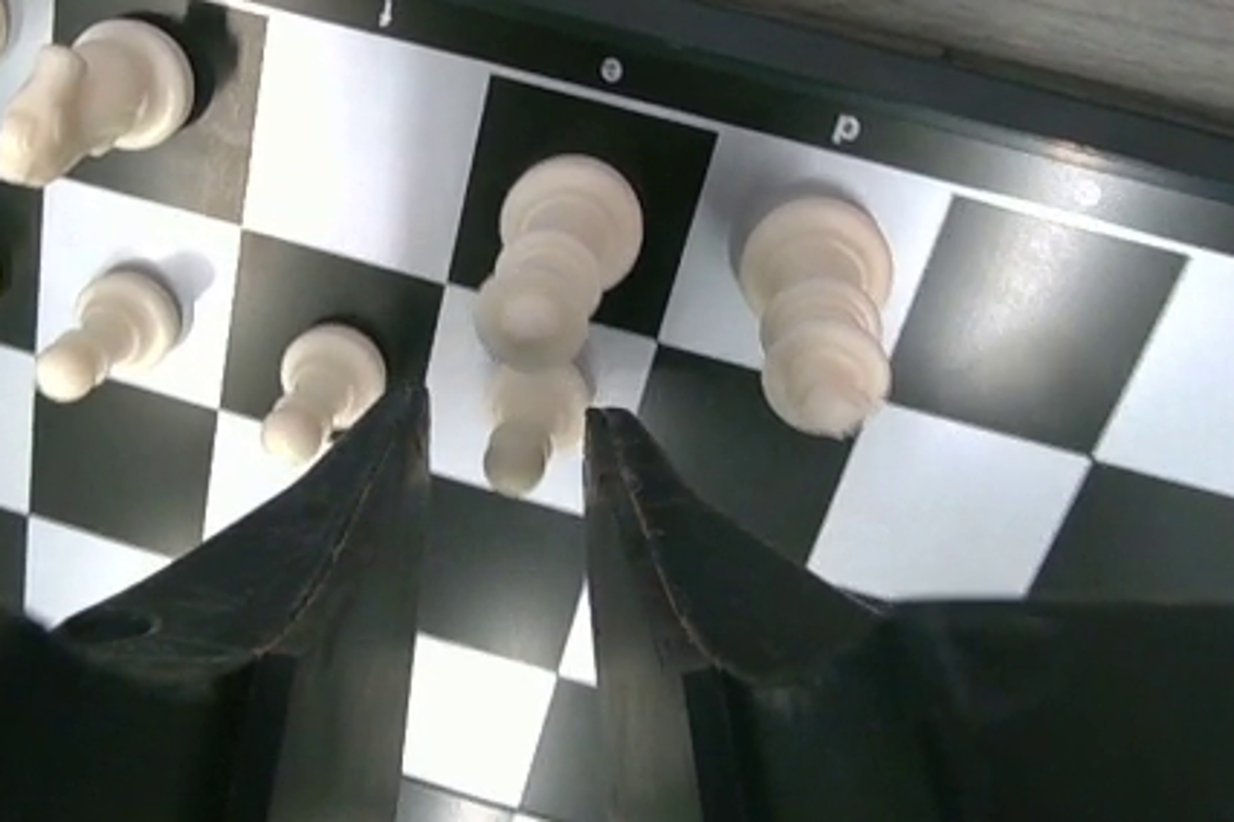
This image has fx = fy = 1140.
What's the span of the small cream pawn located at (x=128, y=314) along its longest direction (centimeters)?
2.2 centimeters
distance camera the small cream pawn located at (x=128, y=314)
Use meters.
0.169 meters
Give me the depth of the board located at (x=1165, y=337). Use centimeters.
15.0 centimeters
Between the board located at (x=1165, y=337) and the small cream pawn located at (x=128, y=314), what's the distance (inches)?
5.7 inches
